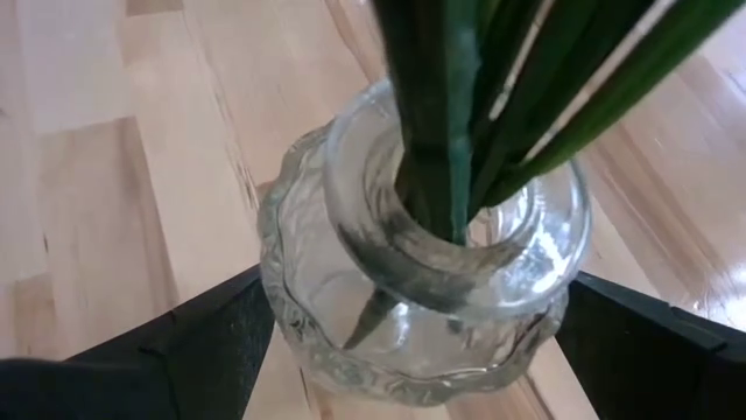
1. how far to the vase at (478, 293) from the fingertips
Approximately 41 mm.
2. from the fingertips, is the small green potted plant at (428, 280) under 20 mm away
no
